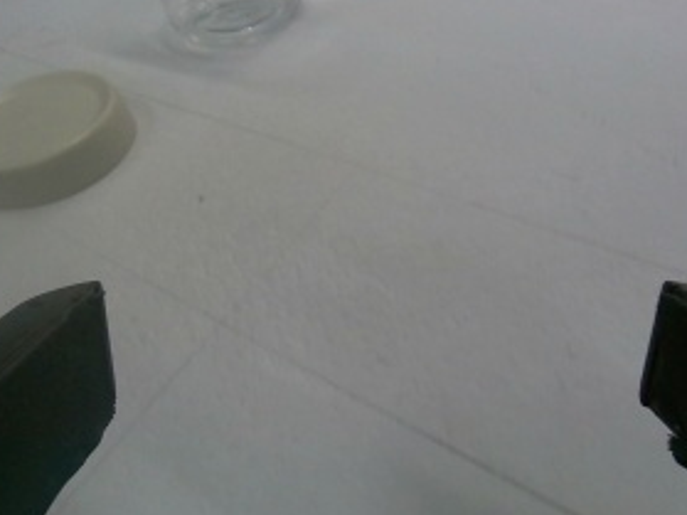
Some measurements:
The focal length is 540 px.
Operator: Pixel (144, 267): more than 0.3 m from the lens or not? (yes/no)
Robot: no
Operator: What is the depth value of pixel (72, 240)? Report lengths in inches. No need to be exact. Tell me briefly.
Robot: Pixel (72, 240) has a depth from the camera of 9 in.
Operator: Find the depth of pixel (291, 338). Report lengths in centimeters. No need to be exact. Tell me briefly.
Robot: In this image, the depth of pixel (291, 338) is roughly 18 cm.
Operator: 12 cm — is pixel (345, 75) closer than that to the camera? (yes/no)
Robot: no
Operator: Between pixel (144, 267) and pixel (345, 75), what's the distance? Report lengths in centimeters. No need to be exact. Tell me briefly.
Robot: A string stretched from pixel (144, 267) to pixel (345, 75) would measure 15 cm.
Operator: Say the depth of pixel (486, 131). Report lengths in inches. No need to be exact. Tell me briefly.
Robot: Pixel (486, 131) lies at roughly 9 in from the camera.
